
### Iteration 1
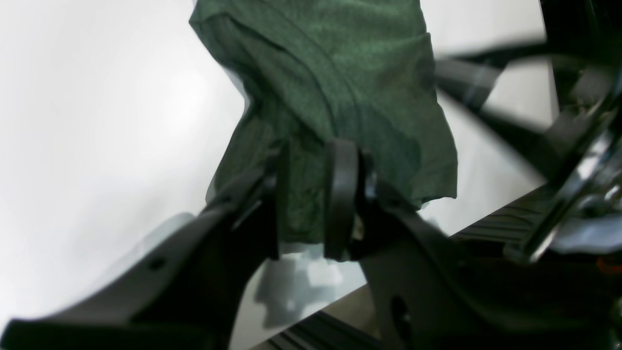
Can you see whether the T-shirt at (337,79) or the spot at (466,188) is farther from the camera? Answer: The spot at (466,188).
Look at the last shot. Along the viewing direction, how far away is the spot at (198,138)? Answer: 18.3 cm.

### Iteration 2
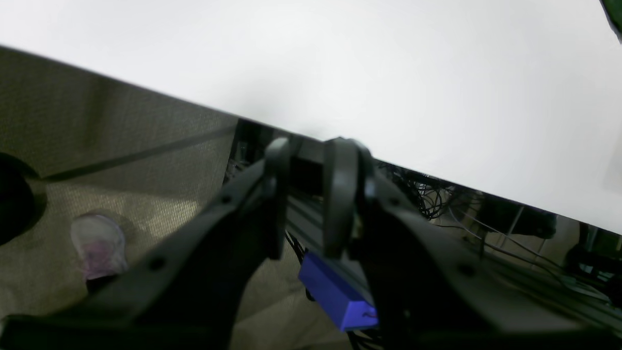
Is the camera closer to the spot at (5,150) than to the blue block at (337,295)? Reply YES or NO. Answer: NO.
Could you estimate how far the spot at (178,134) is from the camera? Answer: 83.0 cm.
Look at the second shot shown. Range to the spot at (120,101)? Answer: 74.3 cm.
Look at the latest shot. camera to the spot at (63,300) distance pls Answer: 79.3 cm.
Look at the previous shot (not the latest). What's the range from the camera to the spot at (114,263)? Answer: 15.6 cm.
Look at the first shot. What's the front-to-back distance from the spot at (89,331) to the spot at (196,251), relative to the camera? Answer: 2.6 cm.
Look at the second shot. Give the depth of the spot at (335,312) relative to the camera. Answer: 33.3 cm.
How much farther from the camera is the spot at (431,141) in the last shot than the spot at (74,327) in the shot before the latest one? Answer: 17.8 cm.
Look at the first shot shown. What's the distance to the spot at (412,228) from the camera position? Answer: 7.1 cm.
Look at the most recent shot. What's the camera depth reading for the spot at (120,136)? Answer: 76.4 cm.
